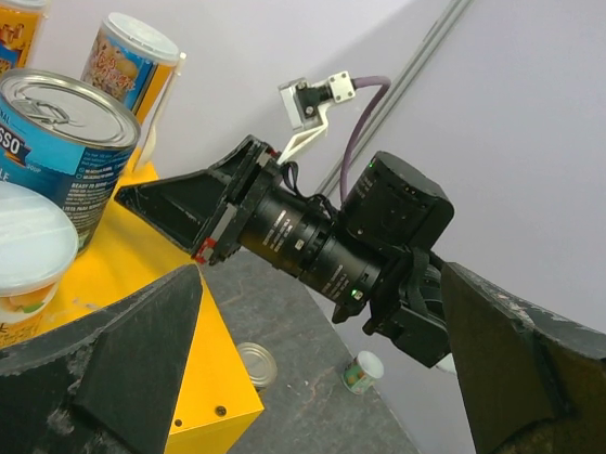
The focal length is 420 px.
As for the surface at column 249, row 258 and the surface at column 446, row 338, the farther away is the surface at column 249, row 258.
As for the surface at column 441, row 94 and the surface at column 558, row 114, the farther away is the surface at column 441, row 94.
As for the surface at column 8, row 118 and the surface at column 476, row 425, the farther away is the surface at column 8, row 118.
The vector from the surface at column 249, row 258 to the surface at column 569, row 169 has a length of 740 millimeters.
Between the surface at column 476, row 425 and the surface at column 441, row 94, the distance is 943 millimeters.
Relative to the camera, the surface at column 569, row 169 sits at a depth of 762 millimeters.
Taking depth into account, the surface at column 558, row 114 and the surface at column 446, row 338 are 676 millimeters apart.
